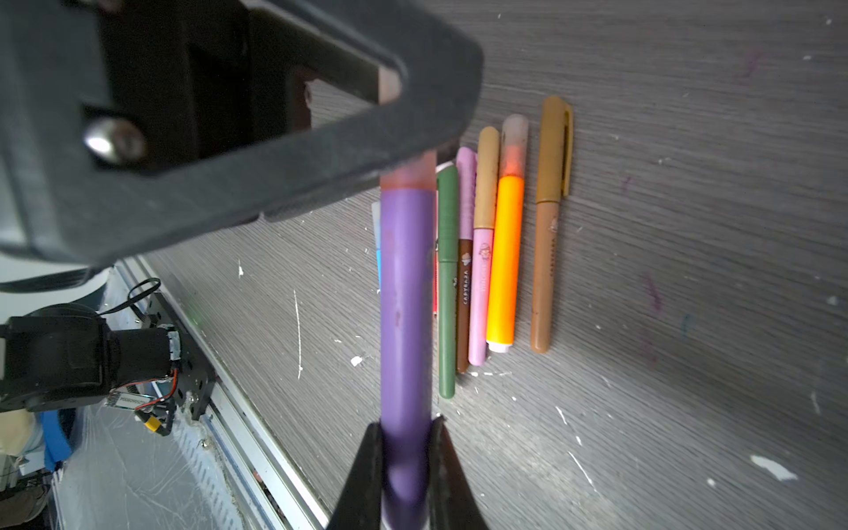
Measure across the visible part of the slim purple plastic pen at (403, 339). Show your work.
Physical size ≈ 1.3 cm
Opposite edges: (380, 339), (431, 340)
Size in pixels = √((431 - 380)² + (340 - 339)²) = 51 px
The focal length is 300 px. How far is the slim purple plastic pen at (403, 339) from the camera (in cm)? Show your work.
Distance from the camera = focal length × physical size / size in pixels = 300 × 1.3 / 51 = 7.6 cm
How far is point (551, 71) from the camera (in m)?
0.18
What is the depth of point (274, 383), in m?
0.30
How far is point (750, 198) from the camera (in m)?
0.13
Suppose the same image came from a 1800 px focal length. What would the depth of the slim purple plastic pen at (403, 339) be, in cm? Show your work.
Distance from the camera = focal length × physical size / size in pixels = 1800 × 1.3 / 51 = 45.9 cm
